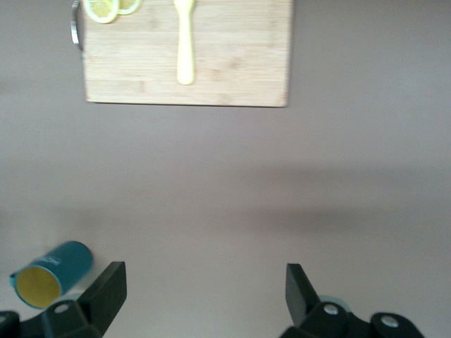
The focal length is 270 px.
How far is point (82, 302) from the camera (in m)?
0.113
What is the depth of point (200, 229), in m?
0.496
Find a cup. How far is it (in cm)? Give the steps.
Pixel: (43, 281)
Edges: (42, 256), (66, 292)
Apparent size = √((66 - 42)² + (292 - 256)²) = 43 px
Actual size ≈ 7.3 cm
Depth = focal length · actual size / apparent size = 270 · 7.3 / 43 = 45.8 cm
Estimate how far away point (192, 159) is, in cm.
47.4
